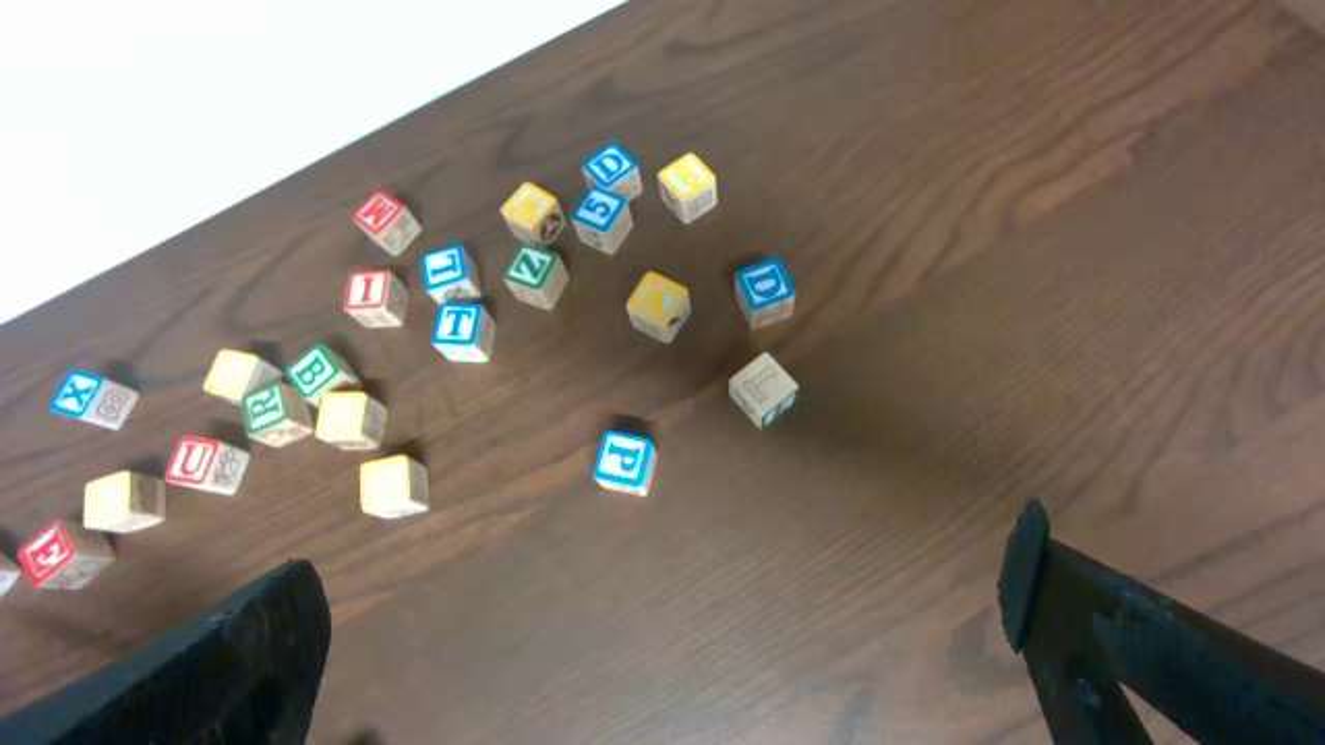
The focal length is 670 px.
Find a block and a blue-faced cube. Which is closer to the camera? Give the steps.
Block: pixel (94, 400), depth: about 45.1 cm
Blue-faced cube: pixel (628, 454), depth: about 39.4 cm
Depths: 39.4 < 45.1
Answer: blue-faced cube
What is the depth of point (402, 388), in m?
0.46
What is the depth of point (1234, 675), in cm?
6.1
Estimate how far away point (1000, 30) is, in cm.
51.5
